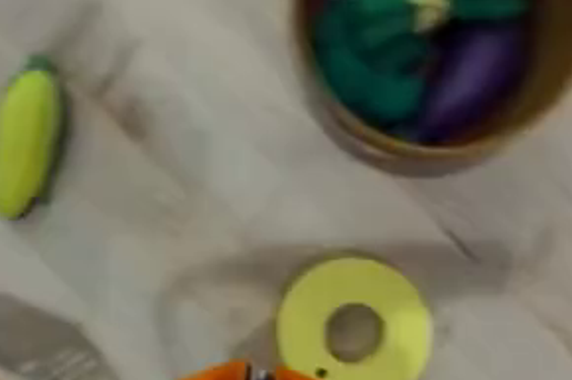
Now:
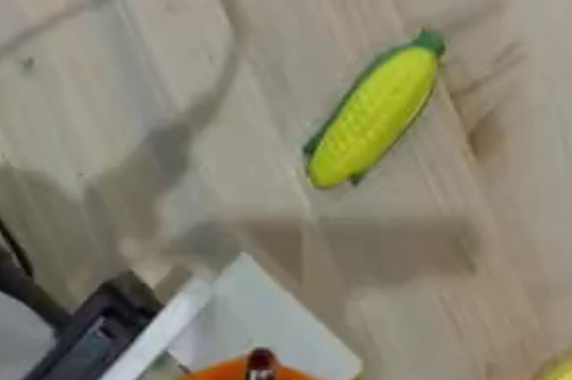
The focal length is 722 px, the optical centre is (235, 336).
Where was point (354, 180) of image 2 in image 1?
[43, 200]
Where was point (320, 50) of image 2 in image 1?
out of view
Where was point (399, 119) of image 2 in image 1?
[41, 135]
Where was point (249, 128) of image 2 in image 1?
out of view
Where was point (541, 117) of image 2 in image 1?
[177, 84]
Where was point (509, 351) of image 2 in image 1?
[241, 293]
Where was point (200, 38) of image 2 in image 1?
out of view
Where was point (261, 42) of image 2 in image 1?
out of view
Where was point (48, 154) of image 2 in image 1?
out of view
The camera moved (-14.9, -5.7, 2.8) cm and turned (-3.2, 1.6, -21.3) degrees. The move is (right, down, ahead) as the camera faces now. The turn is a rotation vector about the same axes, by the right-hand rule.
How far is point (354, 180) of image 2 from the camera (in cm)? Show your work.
In image 1: (43, 200)
Lens distortion: small
Without the rotation = (43, 200) rotated by (3.2, -1.6, 21.3) degrees = (90, 92)
Shift in x = 90 - 354 = -264 px
Pixels from centre = 90 - 235 = -145 px
Depth = (focal length * move right - pixels from centre * move ahead) / shift = (722 * (-14.9) - (-145) * 2.8) / (-264) = (-10757.8 - (-406)) / (-264) = -10351.8 / (-264) = 39.2 cm
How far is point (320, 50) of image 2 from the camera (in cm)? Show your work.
In image 1: out of view, so can't triangulate
Depth by eye: about 38.6 cm
